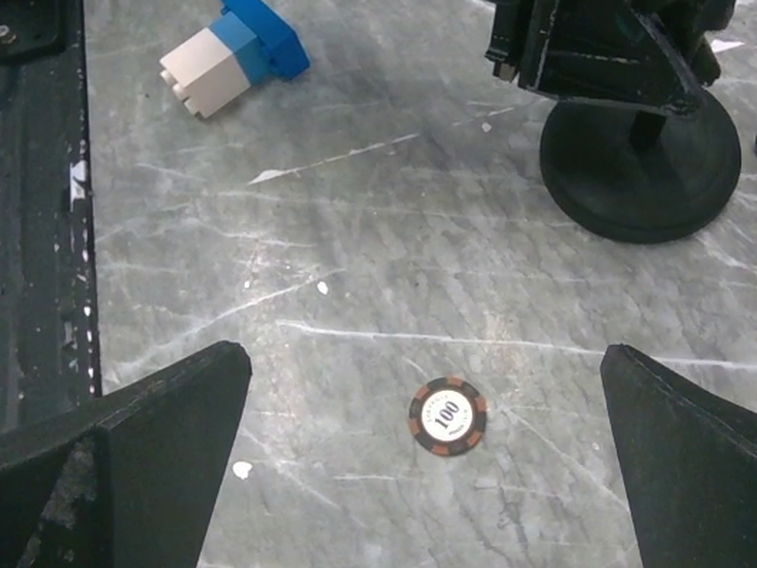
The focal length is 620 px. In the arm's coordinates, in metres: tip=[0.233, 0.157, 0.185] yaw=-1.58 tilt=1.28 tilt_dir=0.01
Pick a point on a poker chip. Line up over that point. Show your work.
Poker chip: pixel (447, 417)
Going straight down, the gripper lands at: (463, 459)
Error right in the picture ~ -0.008 m
Error up in the picture ~ 0.021 m
Picture right, in the arm's axes = (cos(yaw), sin(yaw)) = (cos(-1.58), sin(-1.58)) = (-0.009, -1.000)
Picture up, in the arm's axes = (-sin(yaw), cos(yaw)) = (1.000, -0.009)
Move = error right * picture right + error up * picture up = -0.008 * (-0.009, -1.000) + 0.021 * (1.000, -0.009) = (0.021, 0.008) m
Goal = tip + move = (0.233, 0.157) + (0.021, 0.008) = (0.254, 0.165) m
Distance to move = sqrt(0.021**2 + 0.008**2) = 0.022 m
Lined up before the move (within 0.02 m)? 0.022 >= 0.02, so no
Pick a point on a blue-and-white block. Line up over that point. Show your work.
Blue-and-white block: pixel (243, 49)
Going straight down, the gripper lands at: (463, 459)
Error right in the picture ~ -0.135 m
Error up in the picture ~ 0.252 m
Picture right, in the arm's axes = (cos(yaw), sin(yaw)) = (cos(-1.58), sin(-1.58)) = (-0.009, -1.000)
Picture up, in the arm's axes = (-sin(yaw), cos(yaw)) = (1.000, -0.009)
Move = error right * picture right + error up * picture up = -0.135 * (-0.009, -1.000) + 0.252 * (1.000, -0.009) = (0.253, 0.133) m
Goal = tip + move = (0.233, 0.157) + (0.253, 0.133) = (0.486, 0.290) m
Distance to move = sqrt(0.253**2 + 0.133**2) = 0.286 m
Lined up before the move (within 0.02 m)? 0.286 >= 0.02, so no
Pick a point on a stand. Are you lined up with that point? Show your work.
Stand: pixel (640, 169)
Going straight down, the gripper lands at: (463, 459)
Error right in the picture ~ 0.103 m
Error up in the picture ~ 0.153 m
Picture right, in the arm's axes = (cos(yaw), sin(yaw)) = (cos(-1.58), sin(-1.58)) = (-0.009, -1.000)
Picture up, in the arm's axes = (-sin(yaw), cos(yaw)) = (1.000, -0.009)
Move = error right * picture right + error up * picture up = 0.103 * (-0.009, -1.000) + 0.153 * (1.000, -0.009) = (0.152, -0.104) m
Goal = tip + move = (0.233, 0.157) + (0.152, -0.104) = (0.385, 0.053) m
Distance to move = sqrt(0.152**2 + (-0.104)**2) = 0.184 m
Lined up (within 0.02 m)? 0.184 >= 0.02, so no
